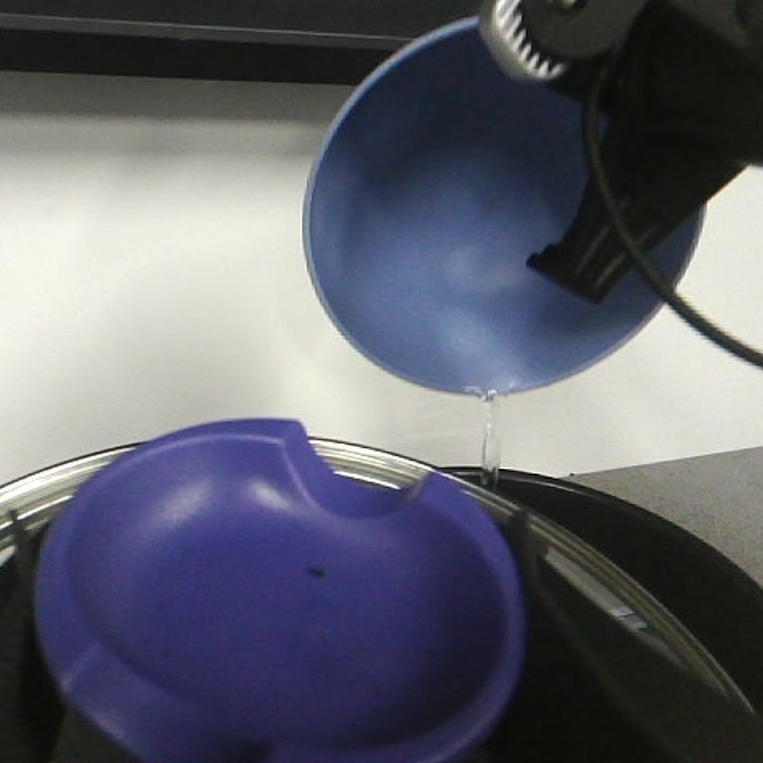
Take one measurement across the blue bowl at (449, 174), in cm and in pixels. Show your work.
Real span: about 12.9 cm
Opposite edges: (391, 59), (525, 389)
Span in pixels = sqrt((525 - 391)^2 + (389 - 59)^2) = 356 px
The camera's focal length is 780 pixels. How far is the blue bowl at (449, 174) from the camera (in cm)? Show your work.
Depth = focal length * real span / span in pixels = 780 * 12.9 / 356 = 28.3 cm
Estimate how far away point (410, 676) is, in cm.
9.4
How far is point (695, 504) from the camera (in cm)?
59.0
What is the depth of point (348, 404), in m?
0.54
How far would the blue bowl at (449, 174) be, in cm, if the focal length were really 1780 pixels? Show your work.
Depth = focal length * real span / span in pixels = 1780 * 12.9 / 356 = 64.5 cm
